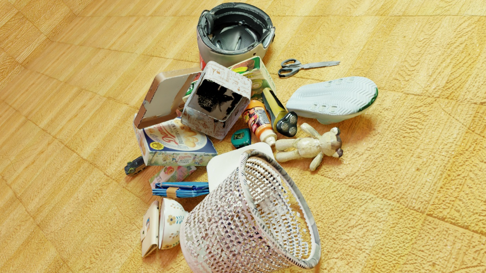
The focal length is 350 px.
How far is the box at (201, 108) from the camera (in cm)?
86.1
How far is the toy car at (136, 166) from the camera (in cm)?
103.0
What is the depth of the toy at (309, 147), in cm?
76.4
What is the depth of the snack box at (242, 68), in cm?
96.7
